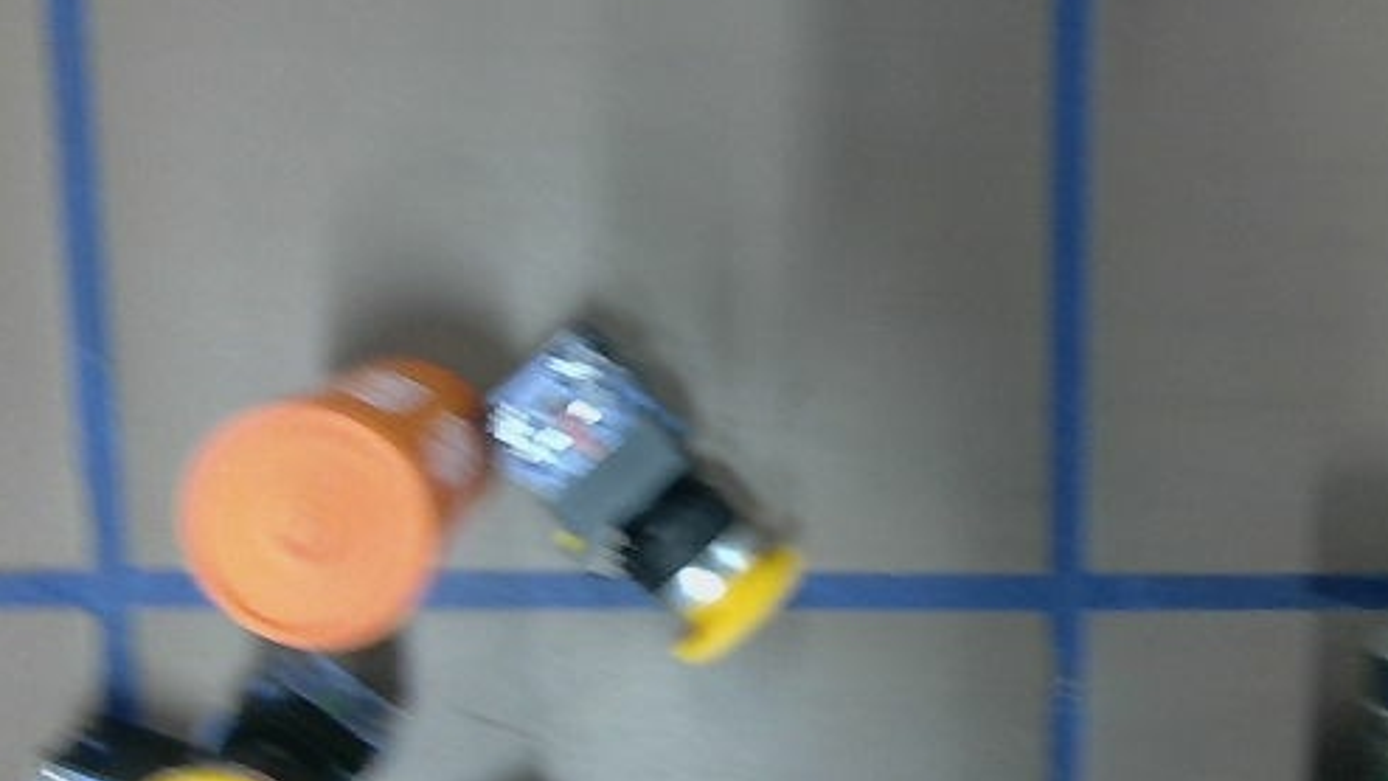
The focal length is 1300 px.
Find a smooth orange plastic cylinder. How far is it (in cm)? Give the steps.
Position in the image: (324, 501)
Endpoints: (219, 428), (442, 552)
Size in pixels = √((442 − 219)² + (552 − 428)²) = 255 px
Physical size ≈ 4.8 cm
Distance = focal length × physical size / size in pixels = 1300 × 4.8 / 255 = 24.5 cm
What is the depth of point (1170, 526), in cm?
33.9
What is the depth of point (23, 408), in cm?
31.6
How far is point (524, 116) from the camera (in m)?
0.315
